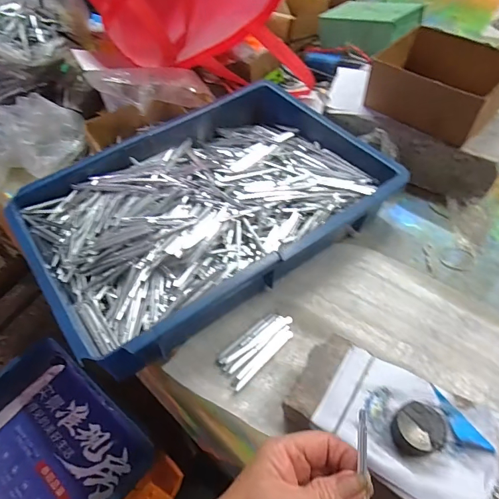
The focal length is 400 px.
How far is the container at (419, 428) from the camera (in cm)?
33.6
